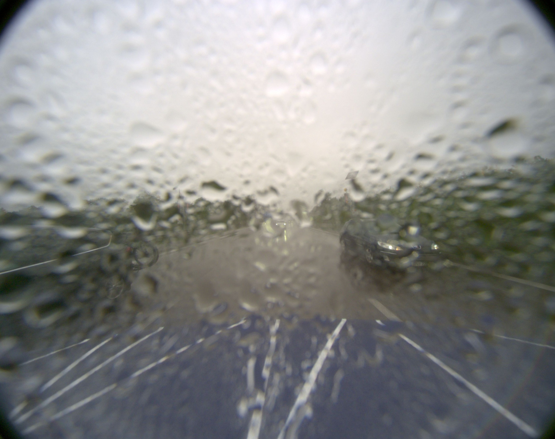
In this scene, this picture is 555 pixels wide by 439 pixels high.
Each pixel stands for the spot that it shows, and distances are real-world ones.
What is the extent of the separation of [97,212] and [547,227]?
86.7 feet

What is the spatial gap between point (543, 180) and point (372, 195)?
42.7 meters

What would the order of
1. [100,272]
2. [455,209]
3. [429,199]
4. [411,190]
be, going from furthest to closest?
[411,190], [429,199], [455,209], [100,272]

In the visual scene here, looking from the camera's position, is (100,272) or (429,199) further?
(429,199)

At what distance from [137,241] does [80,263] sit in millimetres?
1921

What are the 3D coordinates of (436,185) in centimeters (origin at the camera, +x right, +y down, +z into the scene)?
(2864, -647, 3538)

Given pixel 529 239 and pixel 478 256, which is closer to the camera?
pixel 529 239

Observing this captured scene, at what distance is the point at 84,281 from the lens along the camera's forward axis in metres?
3.34

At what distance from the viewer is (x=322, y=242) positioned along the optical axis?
13.1 meters

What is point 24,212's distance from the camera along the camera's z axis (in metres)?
67.5

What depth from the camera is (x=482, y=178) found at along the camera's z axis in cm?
3082

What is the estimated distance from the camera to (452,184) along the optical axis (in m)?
32.0

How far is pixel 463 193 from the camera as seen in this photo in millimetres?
31263

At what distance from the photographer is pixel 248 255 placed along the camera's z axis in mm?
9505

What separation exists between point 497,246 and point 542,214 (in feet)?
5.13

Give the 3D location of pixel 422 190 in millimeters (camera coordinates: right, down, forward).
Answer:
(31128, -6660, 42284)

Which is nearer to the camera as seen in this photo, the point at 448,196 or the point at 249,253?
the point at 249,253

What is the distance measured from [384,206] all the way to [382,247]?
5501 cm

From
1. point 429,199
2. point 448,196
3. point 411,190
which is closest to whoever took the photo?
point 448,196

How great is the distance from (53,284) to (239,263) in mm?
5224

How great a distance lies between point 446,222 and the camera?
8.48 metres

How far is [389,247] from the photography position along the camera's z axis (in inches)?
294

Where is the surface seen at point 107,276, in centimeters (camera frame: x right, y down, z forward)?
(-324, 103, 368)
